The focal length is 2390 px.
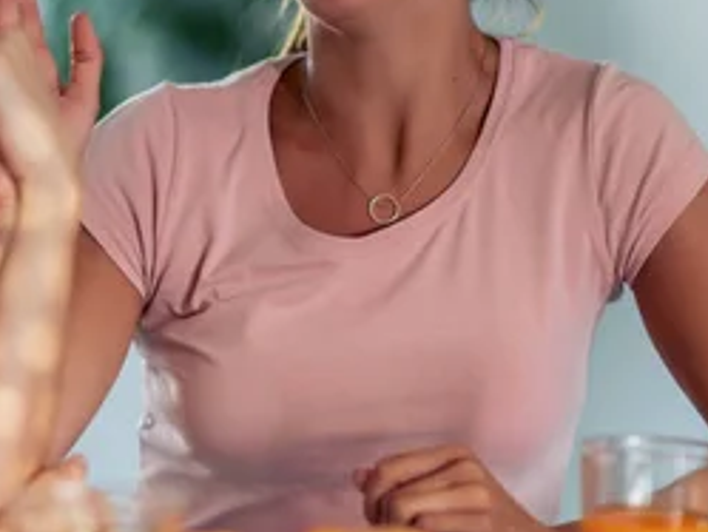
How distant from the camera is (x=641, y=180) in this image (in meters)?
2.06

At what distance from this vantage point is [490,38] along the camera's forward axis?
226 centimetres

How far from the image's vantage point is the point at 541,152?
2.11 m

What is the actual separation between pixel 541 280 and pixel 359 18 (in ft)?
0.92

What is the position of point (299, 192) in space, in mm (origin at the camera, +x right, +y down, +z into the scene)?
(-48, -66, 2134)

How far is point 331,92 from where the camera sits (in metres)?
2.18

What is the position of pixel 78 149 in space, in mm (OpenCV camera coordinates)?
(-224, -95, 1935)

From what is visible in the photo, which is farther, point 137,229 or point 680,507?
point 137,229

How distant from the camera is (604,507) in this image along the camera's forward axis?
1.32 metres

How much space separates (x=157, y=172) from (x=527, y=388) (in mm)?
377

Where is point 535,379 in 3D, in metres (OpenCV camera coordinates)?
(0.15, 0.10, 2.05)

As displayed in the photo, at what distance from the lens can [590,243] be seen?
6.83ft

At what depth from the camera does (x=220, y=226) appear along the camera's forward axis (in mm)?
2103

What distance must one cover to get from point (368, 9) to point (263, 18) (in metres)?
1.57

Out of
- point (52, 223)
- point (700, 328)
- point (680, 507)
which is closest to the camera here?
point (680, 507)

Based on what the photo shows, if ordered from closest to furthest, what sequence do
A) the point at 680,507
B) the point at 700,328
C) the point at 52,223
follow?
the point at 680,507, the point at 52,223, the point at 700,328

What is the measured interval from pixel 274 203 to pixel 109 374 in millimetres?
209

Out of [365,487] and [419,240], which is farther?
[419,240]

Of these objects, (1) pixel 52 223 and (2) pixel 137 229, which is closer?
(1) pixel 52 223

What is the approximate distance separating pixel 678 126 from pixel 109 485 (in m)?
1.09

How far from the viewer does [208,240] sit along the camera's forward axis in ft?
6.92

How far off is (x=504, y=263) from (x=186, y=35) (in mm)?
1647

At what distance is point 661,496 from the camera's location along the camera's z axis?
1.32m
